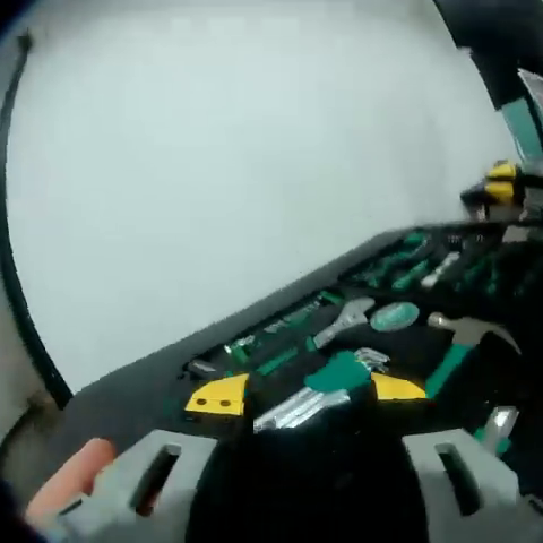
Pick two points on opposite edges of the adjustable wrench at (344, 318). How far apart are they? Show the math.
Actual span: about 8.5 cm
Endpoints: (314, 336), (375, 302)
Span in pixels = sqrt((375 - 314)^2 + (336 - 302)^2) = 70 px
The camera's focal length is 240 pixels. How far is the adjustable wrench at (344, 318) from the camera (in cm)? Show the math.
Depth = focal length * actual span / span in pixels = 240 * 8.5 / 70 = 29.1 cm
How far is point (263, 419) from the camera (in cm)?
16.4
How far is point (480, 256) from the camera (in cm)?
28.1
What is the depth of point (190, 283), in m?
0.562
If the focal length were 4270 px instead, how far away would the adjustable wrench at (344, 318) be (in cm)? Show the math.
Depth = focal length * actual span / span in pixels = 4270 * 8.5 / 70 = 518.5 cm
